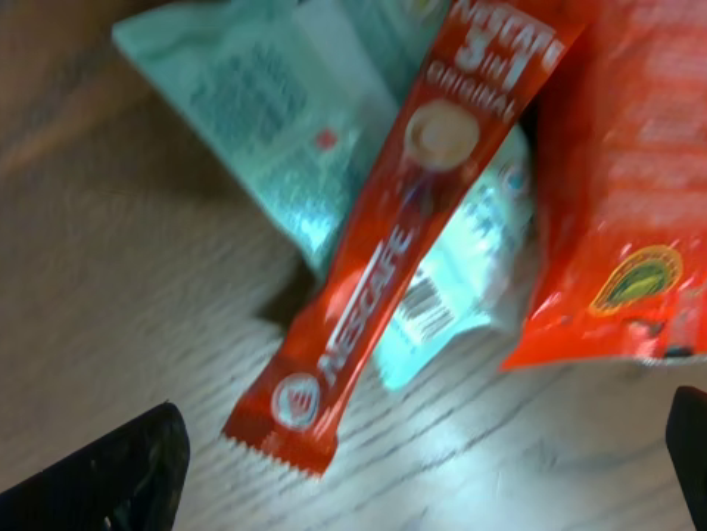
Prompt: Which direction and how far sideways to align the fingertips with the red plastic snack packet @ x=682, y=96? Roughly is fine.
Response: Right: 7 cm.

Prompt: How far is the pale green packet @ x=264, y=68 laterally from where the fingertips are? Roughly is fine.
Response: Left: 4 cm.

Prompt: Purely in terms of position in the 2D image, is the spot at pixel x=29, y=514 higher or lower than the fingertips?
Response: Lower.

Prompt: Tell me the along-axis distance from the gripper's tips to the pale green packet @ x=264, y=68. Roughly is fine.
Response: Around 6 cm.

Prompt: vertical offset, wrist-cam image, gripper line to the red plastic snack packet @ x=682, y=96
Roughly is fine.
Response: Up: 6 cm.

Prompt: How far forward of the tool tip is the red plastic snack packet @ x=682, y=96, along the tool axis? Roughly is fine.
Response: Around 7 cm.

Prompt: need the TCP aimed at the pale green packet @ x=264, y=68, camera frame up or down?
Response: Up.

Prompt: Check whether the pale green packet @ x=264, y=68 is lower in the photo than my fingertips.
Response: No.

